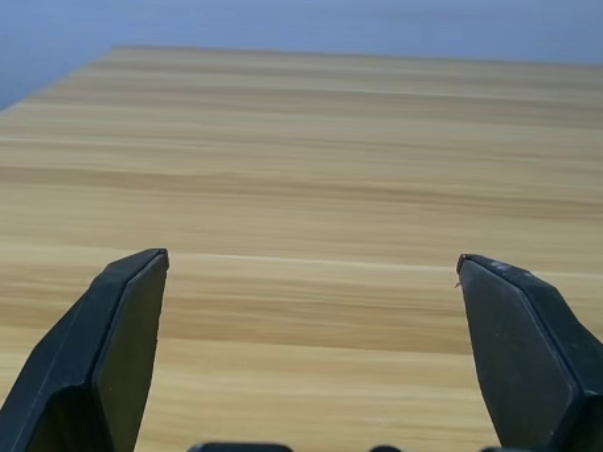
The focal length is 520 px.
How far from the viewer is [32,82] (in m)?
1.050

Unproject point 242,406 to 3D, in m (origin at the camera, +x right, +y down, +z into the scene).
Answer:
(-0.027, 0.084, 0.238)

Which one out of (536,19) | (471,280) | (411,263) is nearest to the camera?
(471,280)

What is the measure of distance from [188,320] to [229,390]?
6.0 centimetres

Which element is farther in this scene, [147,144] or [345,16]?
[345,16]

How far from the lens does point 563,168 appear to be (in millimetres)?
529

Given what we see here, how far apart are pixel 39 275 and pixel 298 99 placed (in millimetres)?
481

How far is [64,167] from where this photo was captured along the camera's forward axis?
18.99 inches

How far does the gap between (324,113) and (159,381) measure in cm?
48.9

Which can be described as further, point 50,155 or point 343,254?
point 50,155

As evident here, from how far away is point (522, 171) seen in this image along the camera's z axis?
0.518 m

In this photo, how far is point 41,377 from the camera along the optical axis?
0.246 ft

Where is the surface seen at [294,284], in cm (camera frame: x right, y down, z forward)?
(-0.4, 3.7, 33.0)

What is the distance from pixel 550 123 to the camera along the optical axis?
2.186 feet

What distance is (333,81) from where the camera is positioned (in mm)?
828

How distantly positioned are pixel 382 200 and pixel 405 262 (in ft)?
0.328

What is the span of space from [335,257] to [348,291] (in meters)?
0.042

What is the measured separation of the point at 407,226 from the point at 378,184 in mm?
80

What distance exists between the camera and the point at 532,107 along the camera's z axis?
0.726 meters

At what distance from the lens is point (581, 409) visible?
0.076 meters

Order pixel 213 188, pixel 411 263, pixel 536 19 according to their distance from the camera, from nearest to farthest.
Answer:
pixel 411 263
pixel 213 188
pixel 536 19

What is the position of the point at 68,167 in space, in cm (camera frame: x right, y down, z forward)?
(-21.8, -5.5, 48.3)

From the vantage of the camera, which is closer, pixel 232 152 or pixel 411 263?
pixel 411 263
